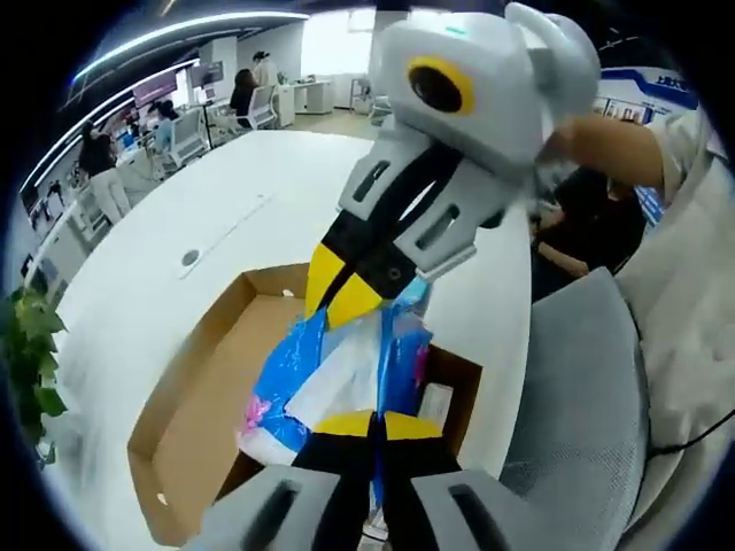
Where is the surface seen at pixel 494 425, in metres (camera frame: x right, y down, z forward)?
(0.144, 0.157, 0.248)

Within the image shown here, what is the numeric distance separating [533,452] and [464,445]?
0.379 feet

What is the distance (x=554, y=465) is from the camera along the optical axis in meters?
0.185

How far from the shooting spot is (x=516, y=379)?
0.285m

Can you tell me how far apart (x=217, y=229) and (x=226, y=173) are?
298 mm

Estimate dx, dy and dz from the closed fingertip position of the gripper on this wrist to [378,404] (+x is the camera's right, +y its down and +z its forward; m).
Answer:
(0.002, 0.002, -0.012)

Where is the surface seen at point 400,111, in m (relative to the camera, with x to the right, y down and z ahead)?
(0.011, -0.093, 0.093)

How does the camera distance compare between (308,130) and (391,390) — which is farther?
(308,130)

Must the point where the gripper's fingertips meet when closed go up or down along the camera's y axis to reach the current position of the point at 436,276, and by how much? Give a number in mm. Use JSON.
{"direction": "up", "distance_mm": 61}

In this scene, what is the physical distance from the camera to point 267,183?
1.665 feet

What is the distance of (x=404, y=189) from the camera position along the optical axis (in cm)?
12.1

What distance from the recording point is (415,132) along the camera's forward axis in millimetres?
102

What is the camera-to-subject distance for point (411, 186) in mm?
121

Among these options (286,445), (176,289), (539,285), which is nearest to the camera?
(286,445)

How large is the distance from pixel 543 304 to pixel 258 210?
57.9 centimetres

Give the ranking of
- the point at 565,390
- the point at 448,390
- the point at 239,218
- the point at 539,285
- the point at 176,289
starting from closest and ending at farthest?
the point at 448,390 < the point at 565,390 < the point at 176,289 < the point at 239,218 < the point at 539,285

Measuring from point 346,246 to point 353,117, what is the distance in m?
4.450

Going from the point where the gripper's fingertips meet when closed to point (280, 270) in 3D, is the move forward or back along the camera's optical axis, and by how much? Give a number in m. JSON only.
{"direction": "forward", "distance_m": 0.124}

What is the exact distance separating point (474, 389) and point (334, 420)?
0.145m

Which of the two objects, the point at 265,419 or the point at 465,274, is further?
the point at 465,274

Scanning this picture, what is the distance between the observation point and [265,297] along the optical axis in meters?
0.287

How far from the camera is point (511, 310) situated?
0.352m

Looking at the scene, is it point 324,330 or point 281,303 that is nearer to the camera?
point 324,330

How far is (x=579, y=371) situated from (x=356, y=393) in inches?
12.80

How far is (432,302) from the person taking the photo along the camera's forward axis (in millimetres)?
345

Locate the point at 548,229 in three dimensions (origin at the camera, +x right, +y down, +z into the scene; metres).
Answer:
(0.757, -0.313, 0.854)

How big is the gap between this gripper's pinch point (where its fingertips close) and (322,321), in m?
0.047
